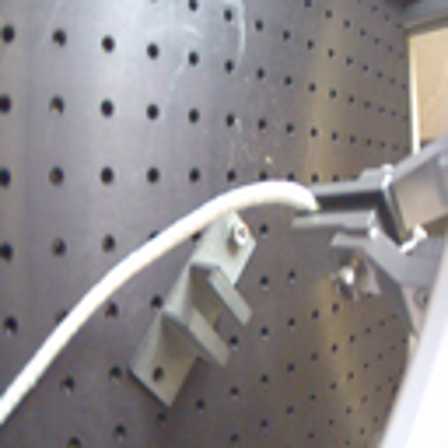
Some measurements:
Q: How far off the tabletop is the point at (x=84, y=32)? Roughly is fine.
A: 0cm
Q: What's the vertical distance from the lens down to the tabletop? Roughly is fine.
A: 17cm
